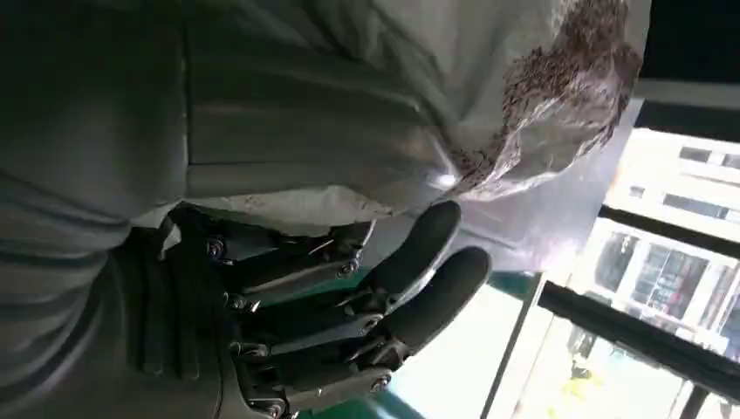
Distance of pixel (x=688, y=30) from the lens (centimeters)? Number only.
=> 27.2
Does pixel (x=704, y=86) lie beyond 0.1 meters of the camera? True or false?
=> True.
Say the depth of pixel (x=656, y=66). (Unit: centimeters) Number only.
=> 28.1
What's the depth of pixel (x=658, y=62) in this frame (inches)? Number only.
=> 11.1
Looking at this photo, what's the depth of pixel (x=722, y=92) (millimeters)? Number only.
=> 261
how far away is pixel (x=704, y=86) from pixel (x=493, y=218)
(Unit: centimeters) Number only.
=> 17.4
